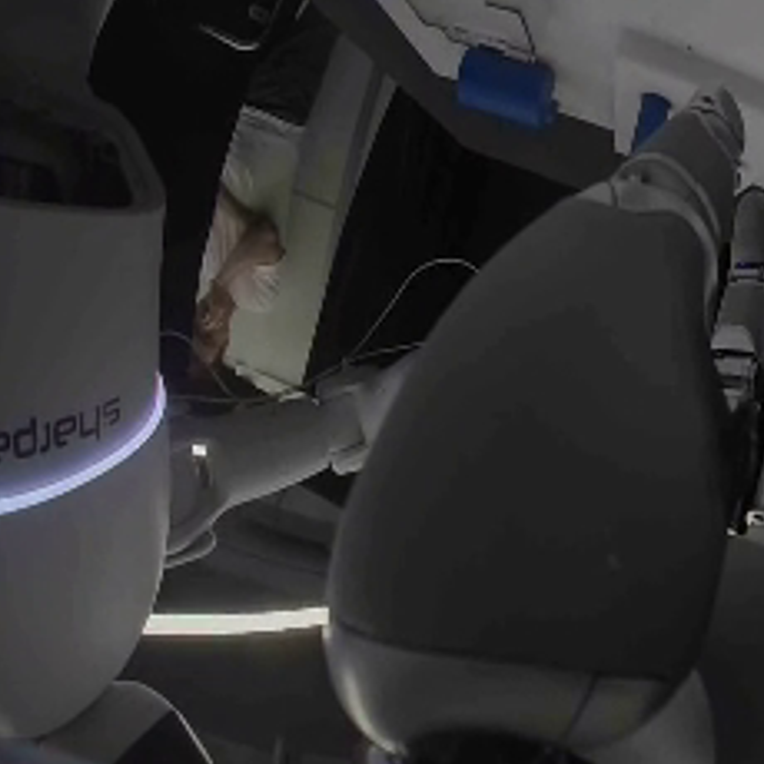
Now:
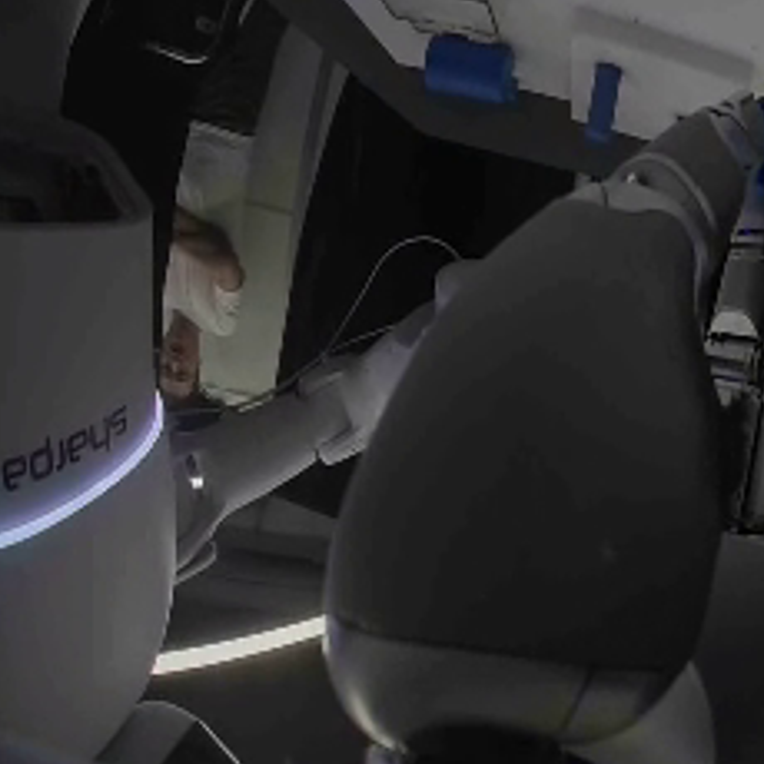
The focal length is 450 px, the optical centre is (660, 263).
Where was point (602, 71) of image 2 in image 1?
[649, 102]
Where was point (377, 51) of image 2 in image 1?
[413, 57]
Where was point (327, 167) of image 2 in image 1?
[372, 168]
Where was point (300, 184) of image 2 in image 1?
[345, 180]
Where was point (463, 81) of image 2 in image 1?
[497, 99]
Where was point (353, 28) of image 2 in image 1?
[390, 31]
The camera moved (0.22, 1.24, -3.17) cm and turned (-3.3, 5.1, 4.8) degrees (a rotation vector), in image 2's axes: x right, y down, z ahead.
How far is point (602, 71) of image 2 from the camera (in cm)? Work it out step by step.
In image 1: (649, 102)
Lens distortion: too large to triangulate
Estimated depth: about 25.5 cm
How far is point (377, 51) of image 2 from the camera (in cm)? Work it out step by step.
In image 1: (413, 57)
Lens distortion: too large to triangulate
Estimated depth: about 35.5 cm
